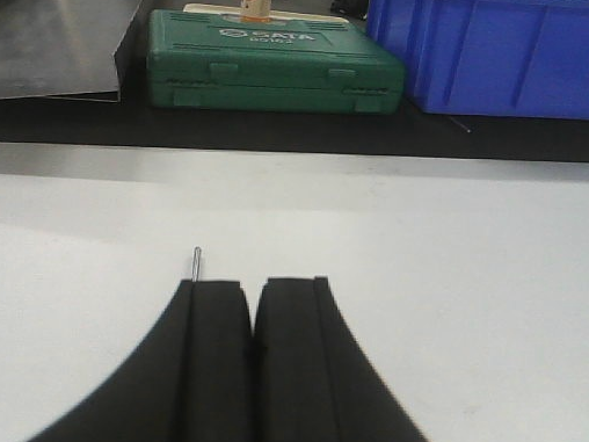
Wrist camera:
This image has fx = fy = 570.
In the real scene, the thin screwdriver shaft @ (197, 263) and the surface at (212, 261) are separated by 1.6 centimetres, point to point.
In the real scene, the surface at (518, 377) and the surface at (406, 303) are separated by 9.9 centimetres, point to point.
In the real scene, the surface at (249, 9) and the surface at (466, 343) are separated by 89.6 centimetres, point to point.
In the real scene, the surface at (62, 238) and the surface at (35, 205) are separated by 6.9 centimetres, point to point.
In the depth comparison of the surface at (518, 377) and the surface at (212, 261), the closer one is the surface at (518, 377).
